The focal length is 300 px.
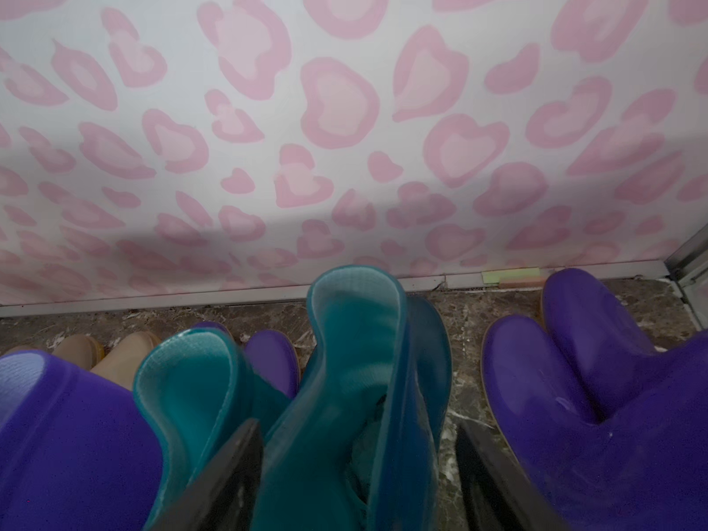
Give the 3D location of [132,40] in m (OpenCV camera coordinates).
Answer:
(-0.162, -0.153, 0.218)

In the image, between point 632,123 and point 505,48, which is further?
point 632,123

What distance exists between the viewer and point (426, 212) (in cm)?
34.2

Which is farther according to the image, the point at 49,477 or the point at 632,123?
the point at 632,123

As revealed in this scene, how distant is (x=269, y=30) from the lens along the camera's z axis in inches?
8.25

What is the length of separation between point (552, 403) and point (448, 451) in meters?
0.118

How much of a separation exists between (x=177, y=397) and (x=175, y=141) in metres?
0.248

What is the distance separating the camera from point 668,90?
8.94 inches

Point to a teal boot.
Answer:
[349, 359]

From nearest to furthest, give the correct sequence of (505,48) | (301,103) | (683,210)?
(505,48) < (301,103) < (683,210)

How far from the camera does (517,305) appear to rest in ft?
1.252

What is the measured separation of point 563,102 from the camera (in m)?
0.238

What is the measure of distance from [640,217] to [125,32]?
515 millimetres

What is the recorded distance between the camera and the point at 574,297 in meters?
0.326

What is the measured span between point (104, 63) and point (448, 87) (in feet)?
0.882

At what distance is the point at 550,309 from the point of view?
13.37 inches

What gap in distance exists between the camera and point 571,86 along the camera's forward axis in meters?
0.228

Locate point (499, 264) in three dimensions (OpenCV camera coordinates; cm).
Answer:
(20.5, -0.1, 41.7)
